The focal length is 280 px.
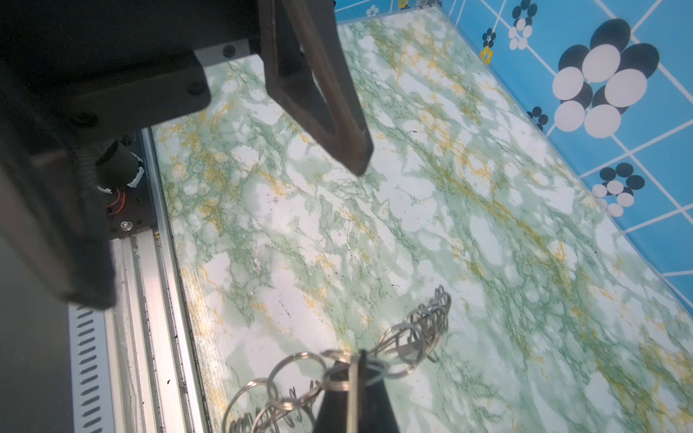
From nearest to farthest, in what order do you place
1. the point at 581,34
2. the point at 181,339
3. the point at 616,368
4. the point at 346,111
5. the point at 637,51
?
the point at 346,111, the point at 181,339, the point at 616,368, the point at 637,51, the point at 581,34

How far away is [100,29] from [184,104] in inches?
1.27

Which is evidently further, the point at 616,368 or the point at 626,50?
the point at 626,50

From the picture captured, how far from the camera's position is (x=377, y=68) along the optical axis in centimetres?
59.9

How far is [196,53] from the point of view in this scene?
11.5 centimetres

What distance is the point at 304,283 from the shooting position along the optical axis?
0.406 metres

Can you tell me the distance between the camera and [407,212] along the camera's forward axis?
1.529ft

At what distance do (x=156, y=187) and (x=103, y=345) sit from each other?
8.52 inches

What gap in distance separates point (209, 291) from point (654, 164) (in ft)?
2.366

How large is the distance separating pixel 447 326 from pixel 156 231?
0.451m

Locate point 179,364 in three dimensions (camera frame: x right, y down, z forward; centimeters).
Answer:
(-21.3, 17.7, 35.9)

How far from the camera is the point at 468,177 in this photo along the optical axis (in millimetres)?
505

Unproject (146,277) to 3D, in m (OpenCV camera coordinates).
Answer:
(-0.280, 0.080, 0.393)

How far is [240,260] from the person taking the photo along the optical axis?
0.411 metres

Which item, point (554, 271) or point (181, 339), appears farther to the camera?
point (554, 271)

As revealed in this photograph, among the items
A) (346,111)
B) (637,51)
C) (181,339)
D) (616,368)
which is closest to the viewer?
(346,111)

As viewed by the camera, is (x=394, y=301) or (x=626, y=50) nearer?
(x=394, y=301)

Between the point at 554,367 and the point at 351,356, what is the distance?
45.1 centimetres

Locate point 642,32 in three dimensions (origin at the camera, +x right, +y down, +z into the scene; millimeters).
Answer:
(448, -262, 409)

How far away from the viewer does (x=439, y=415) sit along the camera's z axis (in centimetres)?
35.4

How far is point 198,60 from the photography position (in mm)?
116

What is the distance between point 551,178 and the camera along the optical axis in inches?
20.42

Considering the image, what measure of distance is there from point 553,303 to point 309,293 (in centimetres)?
37.2
